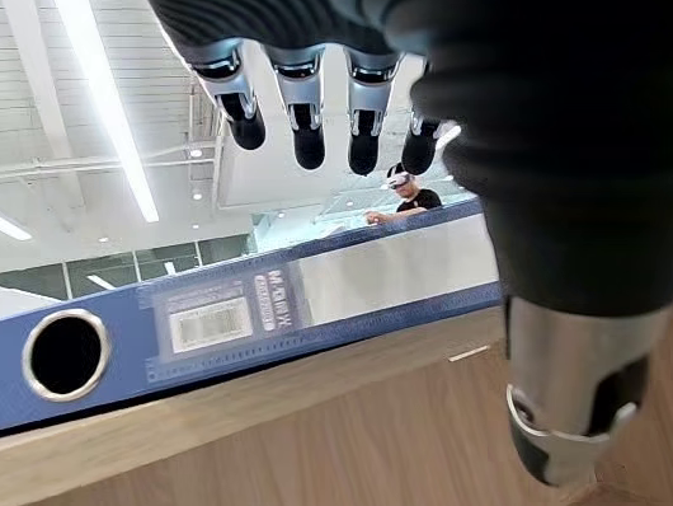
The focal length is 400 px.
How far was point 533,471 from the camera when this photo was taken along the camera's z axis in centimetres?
8.3

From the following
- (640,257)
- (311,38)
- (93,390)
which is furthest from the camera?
(93,390)

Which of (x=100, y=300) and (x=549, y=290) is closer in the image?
(x=549, y=290)

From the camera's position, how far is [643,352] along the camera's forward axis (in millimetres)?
68

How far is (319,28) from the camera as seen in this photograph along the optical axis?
8.0 centimetres

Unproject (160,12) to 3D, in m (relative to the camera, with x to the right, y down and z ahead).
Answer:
(-0.034, -0.046, 0.077)

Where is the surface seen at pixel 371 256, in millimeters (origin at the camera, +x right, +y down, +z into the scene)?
(13, 1, 143)

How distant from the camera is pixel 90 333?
0.135m

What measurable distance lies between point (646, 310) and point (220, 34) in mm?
93

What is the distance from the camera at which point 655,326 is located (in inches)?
2.56

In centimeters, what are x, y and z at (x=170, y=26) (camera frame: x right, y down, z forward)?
(-3.4, -4.6, 8.1)

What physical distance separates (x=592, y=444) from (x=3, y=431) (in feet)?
0.533

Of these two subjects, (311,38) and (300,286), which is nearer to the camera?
(311,38)

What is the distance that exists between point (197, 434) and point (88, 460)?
29 mm

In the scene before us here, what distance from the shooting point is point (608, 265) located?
0.059 meters

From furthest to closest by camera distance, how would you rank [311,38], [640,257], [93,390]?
[93,390] > [311,38] > [640,257]

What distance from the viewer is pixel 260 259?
14.5 centimetres

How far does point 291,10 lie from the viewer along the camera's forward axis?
0.074 meters

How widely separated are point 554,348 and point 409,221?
0.083 m

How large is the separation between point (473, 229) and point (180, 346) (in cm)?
11.1

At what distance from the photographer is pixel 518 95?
0.176ft
